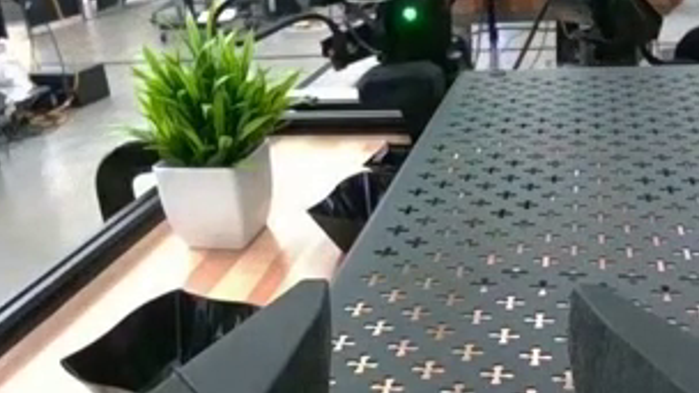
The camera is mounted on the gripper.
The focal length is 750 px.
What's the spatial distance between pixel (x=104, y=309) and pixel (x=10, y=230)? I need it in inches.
around 115.1 inches
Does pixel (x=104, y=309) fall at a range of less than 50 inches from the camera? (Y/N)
Y
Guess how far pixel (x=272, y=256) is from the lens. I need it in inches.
around 22.5 inches
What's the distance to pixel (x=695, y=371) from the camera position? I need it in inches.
around 3.0 inches
